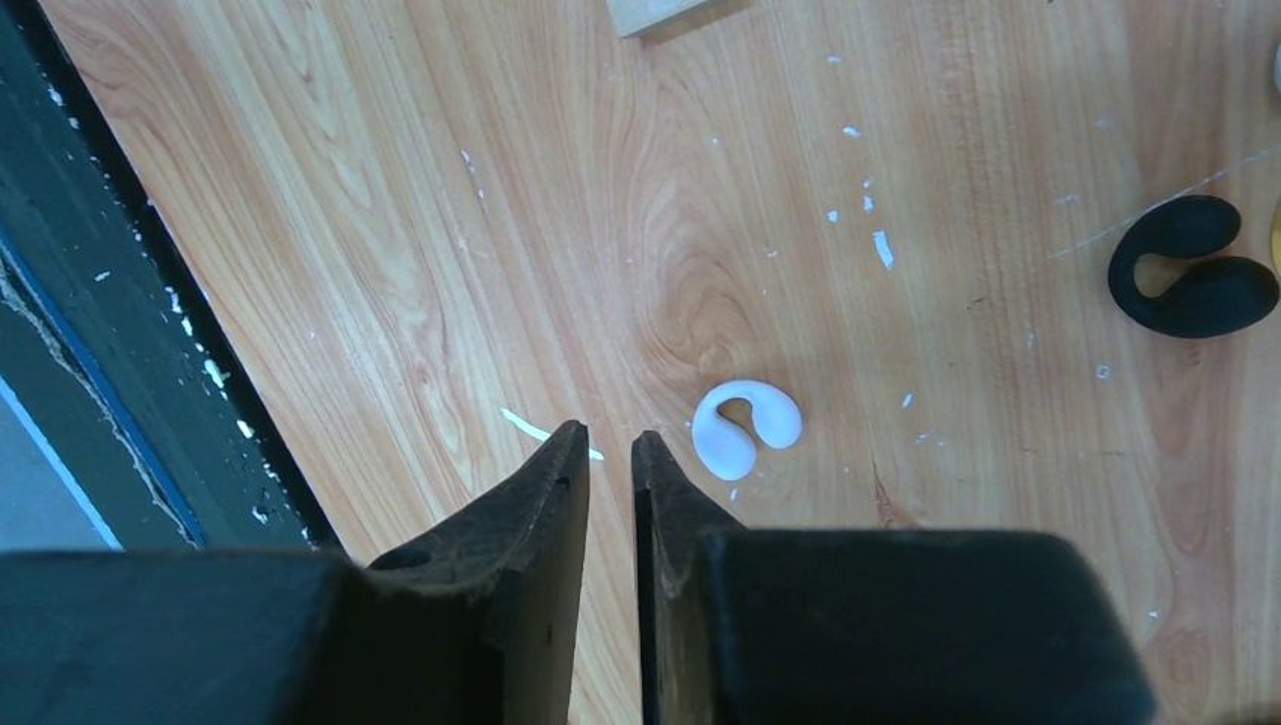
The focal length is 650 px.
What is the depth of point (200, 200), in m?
0.199
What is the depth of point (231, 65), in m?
0.175
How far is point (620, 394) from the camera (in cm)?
18.1
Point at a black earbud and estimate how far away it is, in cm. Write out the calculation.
Pixel: (1194, 272)
Edges: (1149, 210), (1221, 334)
Apparent size = √((1221 − 1149)² + (334 − 210)²) = 143 px
Physical size ≈ 2.7 cm
Depth = focal length × physical size ÷ apparent size = 650 × 2.7 ÷ 143 = 12.3 cm
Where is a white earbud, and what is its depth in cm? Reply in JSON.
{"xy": [722, 440], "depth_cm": 16.6}
